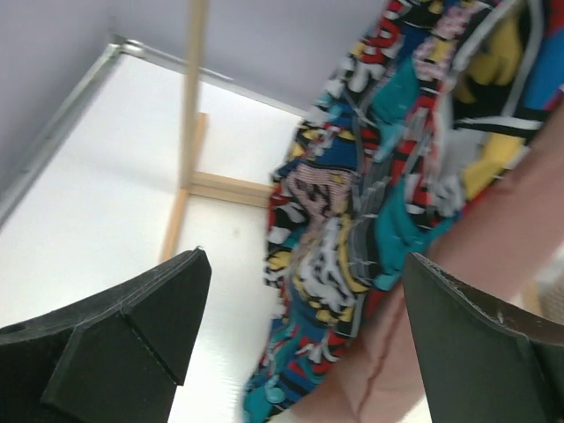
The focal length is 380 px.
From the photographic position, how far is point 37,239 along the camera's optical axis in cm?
48.3

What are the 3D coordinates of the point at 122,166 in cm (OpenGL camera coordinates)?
(-22.3, 6.2, -55.9)

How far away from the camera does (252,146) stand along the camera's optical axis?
0.64 meters

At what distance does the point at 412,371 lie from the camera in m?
0.26

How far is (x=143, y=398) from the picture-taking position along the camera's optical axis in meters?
0.10

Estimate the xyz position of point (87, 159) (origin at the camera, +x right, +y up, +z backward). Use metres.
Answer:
(-0.268, 0.072, -0.553)

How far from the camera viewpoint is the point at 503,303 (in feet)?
0.29

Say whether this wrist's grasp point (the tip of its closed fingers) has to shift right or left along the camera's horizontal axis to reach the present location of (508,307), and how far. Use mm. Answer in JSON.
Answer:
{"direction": "right", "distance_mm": 44}

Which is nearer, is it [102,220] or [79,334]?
[79,334]

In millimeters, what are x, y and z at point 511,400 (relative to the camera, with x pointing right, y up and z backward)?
(39, -32, -61)

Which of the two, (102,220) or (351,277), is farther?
(102,220)

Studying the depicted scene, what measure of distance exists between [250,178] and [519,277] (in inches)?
18.06

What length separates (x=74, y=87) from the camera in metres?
0.61

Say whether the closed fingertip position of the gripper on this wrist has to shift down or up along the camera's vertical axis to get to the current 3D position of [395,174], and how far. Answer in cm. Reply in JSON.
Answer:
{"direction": "up", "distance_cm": 4.0}

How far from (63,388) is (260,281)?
1.501ft

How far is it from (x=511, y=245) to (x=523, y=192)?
2.9 centimetres

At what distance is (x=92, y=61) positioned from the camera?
64.4cm

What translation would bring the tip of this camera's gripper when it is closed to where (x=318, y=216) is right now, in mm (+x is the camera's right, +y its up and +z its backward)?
(36, 12, -313)

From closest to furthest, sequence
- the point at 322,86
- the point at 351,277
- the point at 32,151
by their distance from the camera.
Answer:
the point at 351,277 < the point at 32,151 < the point at 322,86

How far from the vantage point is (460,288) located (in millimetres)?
97

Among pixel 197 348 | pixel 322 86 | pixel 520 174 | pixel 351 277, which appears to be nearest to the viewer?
pixel 520 174

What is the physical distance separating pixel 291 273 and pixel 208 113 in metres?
0.35

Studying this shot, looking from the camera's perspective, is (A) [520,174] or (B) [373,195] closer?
(A) [520,174]

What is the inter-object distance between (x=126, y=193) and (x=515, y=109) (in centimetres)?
50.0

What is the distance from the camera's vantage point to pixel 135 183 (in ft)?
1.81

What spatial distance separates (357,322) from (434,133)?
0.14 meters

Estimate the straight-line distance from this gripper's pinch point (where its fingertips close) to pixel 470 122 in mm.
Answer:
92
